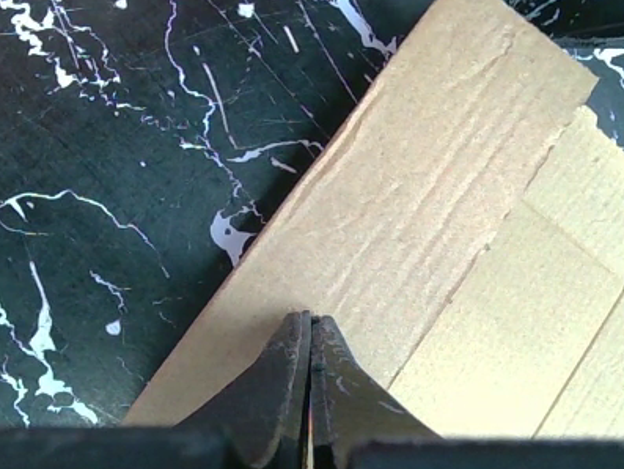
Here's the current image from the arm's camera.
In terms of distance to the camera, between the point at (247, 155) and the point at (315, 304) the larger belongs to the point at (247, 155).
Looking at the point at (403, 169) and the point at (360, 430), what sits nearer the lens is the point at (360, 430).
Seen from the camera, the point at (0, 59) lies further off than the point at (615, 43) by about 0.060 m.
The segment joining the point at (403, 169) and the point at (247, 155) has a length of 0.100 m.
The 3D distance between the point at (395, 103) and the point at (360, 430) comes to 0.105 m.
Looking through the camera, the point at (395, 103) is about 0.163 m away.
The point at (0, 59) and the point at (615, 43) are 0.212 m apart.
